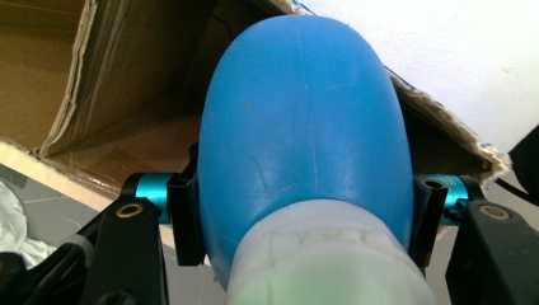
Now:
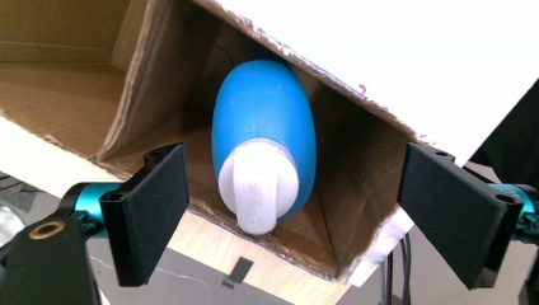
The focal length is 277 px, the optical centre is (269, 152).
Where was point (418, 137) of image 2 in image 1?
[478, 147]
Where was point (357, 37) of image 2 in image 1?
[381, 14]
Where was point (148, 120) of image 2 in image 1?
[120, 103]
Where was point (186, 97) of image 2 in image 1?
[176, 76]
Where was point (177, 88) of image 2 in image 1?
[162, 64]
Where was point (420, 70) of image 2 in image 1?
[451, 57]
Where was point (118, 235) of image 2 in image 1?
on the gripper
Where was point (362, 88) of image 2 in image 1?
hidden
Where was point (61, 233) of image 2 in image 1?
on the gripper
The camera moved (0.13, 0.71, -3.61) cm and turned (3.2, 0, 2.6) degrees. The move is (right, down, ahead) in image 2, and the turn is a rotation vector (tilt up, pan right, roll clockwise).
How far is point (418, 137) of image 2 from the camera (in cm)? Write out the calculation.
Match in image 1: (478, 147)
Lens distortion: small
Without the rotation = (478, 147) rotated by (-3.2, 0, -2.6) degrees = (478, 153)
Shift in x = 478 - 418 = 60 px
Pixels from centre = 478 - 269 = 209 px
Depth = (focal length × move right - pixels from centre × move ahead) / shift = (277 × 0.13 - 209 × (-3.61)) / 60 = (36.01 - (-754.49)) / 60 = 790.5 / 60 = 13.2 cm
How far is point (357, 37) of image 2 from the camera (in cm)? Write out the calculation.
Match in image 1: (381, 14)
Lens distortion: small
Without the rotation = (381, 14) rotated by (-3.2, 0, -2.6) degrees = (372, 28)
Shift in x = 372 - 357 = 15 px
Pixels from centre = 372 - 269 = 103 px
Depth = (focal length × move right - pixels from centre × move ahead) / shift = (277 × 0.13 - 103 × (-3.61)) / 15 = (36.01 - (-371.83)) / 15 = 407.84 / 15 = 27.2 cm
